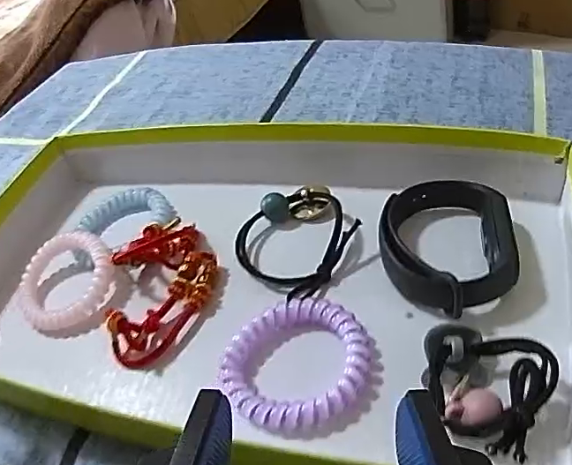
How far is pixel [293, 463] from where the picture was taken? about 14.1 cm
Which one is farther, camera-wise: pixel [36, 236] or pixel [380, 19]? pixel [380, 19]
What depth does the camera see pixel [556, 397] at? about 16.0 cm
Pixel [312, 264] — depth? about 22.5 cm
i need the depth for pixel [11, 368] about 21.7 cm
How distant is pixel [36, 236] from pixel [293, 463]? about 21.0 cm
